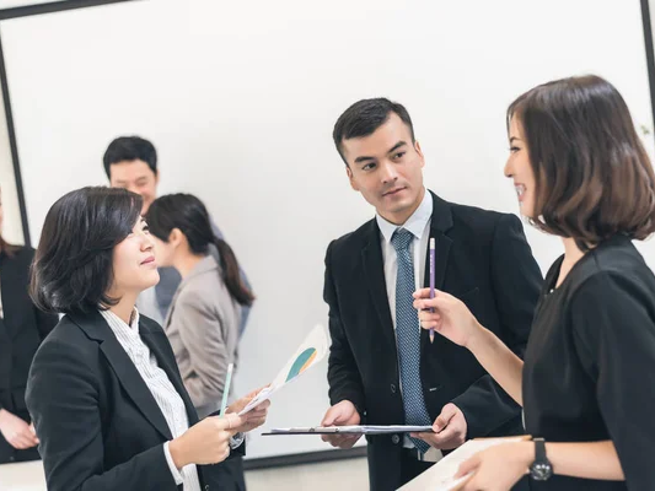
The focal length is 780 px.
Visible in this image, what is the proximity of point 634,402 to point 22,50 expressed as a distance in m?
2.74

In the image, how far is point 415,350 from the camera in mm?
2259

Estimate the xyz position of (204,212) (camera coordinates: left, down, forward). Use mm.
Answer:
(483, -128, 3083)

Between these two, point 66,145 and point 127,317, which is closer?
point 127,317

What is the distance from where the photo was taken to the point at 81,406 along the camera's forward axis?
174 centimetres

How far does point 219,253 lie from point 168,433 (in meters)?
1.26

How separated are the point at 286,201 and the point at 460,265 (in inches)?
40.3

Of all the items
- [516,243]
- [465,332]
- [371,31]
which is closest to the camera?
[465,332]

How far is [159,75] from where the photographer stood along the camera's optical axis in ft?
10.1

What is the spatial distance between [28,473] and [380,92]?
197 centimetres

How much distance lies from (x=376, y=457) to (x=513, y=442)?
1.04 metres

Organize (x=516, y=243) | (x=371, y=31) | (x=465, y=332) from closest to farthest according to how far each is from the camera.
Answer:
(x=465, y=332) → (x=516, y=243) → (x=371, y=31)

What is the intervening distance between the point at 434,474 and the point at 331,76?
1850 mm

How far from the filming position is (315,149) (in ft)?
10.0

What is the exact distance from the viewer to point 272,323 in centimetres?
311

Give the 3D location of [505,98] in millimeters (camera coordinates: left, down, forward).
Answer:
(-690, -569, 3015)

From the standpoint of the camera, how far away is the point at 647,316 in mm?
1235

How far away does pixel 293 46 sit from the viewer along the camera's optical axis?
9.98ft

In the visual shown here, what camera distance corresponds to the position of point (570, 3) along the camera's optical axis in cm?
297

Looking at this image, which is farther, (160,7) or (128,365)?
(160,7)

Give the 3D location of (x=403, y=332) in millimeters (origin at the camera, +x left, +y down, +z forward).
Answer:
(-223, 253, 2280)

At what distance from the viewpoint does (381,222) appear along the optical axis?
2.38 m

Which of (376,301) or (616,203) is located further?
(376,301)
